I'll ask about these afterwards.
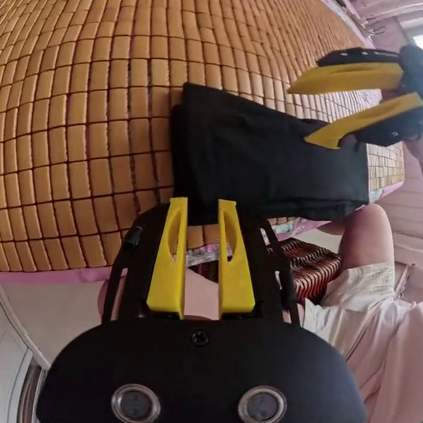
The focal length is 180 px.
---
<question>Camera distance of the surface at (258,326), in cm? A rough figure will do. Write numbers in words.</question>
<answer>Five centimetres</answer>
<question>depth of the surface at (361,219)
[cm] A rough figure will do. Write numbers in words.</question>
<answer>Fifty-two centimetres</answer>
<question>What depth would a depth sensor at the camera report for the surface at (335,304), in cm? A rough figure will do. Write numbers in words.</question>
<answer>Thirty-seven centimetres</answer>
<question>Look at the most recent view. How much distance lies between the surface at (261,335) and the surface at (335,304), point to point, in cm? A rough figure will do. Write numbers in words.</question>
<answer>Forty-nine centimetres</answer>
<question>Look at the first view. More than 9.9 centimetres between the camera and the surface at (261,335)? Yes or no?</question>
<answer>No</answer>
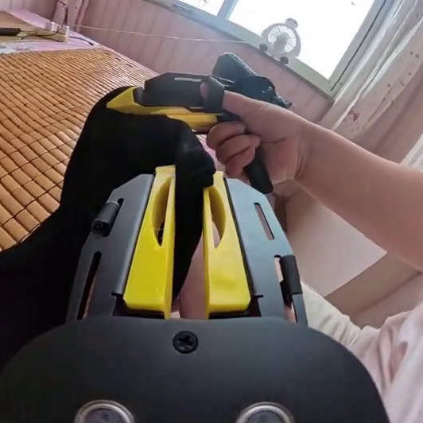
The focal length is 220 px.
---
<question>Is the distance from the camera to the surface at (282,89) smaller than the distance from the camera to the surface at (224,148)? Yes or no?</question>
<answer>No</answer>
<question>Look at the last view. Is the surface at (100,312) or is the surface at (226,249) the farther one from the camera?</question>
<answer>The surface at (226,249)</answer>
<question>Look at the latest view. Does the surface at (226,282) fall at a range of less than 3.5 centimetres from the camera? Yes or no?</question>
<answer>No</answer>
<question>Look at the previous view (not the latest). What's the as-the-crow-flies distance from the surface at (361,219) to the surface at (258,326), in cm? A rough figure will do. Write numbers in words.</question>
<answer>Seventy-one centimetres</answer>
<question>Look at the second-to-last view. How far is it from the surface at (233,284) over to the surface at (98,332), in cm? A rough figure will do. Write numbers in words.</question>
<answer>Six centimetres</answer>
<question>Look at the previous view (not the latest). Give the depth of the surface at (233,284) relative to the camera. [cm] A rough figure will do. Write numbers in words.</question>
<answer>Seven centimetres</answer>
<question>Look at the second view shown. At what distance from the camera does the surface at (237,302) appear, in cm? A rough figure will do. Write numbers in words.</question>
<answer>Seven centimetres</answer>
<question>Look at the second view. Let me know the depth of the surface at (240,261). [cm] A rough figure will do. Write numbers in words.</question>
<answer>Eight centimetres</answer>
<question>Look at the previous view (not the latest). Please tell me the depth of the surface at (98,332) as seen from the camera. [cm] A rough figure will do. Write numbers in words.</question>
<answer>Five centimetres</answer>
